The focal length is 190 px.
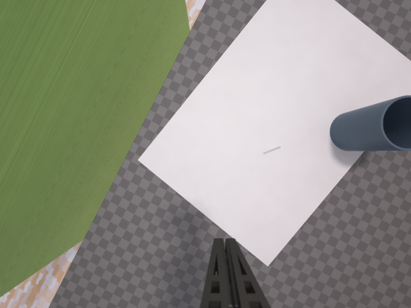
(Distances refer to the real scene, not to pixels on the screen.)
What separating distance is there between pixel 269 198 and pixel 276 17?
14.44 inches

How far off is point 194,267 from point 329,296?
0.923 ft

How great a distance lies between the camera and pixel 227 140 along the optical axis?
0.389 m

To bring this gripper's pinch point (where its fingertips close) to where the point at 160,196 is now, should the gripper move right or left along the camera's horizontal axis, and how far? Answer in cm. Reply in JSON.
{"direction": "left", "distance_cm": 10.4}

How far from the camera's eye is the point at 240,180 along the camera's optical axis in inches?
15.34

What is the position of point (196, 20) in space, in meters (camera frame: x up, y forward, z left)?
(0.273, 0.391, 0.018)

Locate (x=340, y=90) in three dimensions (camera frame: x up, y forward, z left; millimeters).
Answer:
(129, 384, -272)

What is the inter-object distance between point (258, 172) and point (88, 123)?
22.44 inches

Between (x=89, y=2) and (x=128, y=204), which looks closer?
(x=128, y=204)

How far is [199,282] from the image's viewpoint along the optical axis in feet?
1.300

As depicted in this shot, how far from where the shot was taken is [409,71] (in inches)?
14.98

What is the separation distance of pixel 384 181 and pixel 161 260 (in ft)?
1.583

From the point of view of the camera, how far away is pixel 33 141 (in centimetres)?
47.2

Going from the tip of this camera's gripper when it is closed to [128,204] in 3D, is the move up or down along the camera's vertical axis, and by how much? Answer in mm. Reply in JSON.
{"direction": "down", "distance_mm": 55}

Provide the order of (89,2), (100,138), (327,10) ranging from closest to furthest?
(327,10) < (89,2) < (100,138)

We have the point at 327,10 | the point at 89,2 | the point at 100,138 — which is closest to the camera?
the point at 327,10

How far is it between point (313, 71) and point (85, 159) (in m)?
0.770

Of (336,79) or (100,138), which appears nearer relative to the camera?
(336,79)

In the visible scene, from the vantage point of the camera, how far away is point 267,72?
1.268 ft

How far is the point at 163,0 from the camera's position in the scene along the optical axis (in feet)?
2.250

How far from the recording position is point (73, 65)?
1.554ft

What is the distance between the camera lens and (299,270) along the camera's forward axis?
1.285ft

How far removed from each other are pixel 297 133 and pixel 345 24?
0.781 feet

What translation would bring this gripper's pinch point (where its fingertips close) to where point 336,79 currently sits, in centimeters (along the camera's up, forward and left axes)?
(19.9, 27.8, -25.3)

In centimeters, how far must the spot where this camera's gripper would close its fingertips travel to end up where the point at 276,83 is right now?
36.6

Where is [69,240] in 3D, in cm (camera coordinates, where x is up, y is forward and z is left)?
(-41.2, 90.9, 65.1)

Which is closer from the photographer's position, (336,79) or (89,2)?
(336,79)
